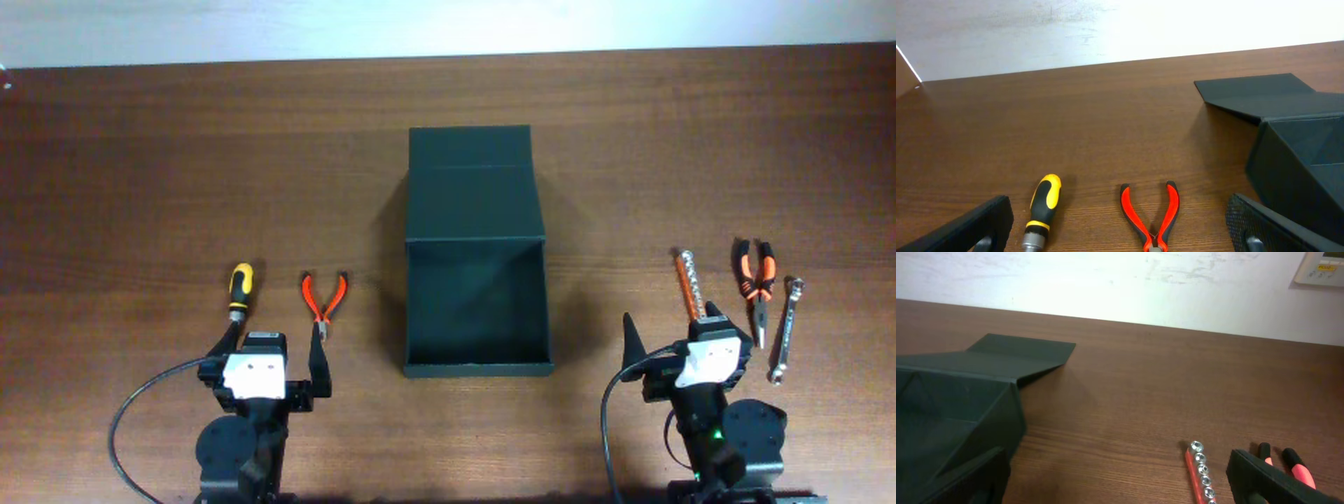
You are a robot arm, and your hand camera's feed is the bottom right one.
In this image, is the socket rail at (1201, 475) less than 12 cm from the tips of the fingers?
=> no
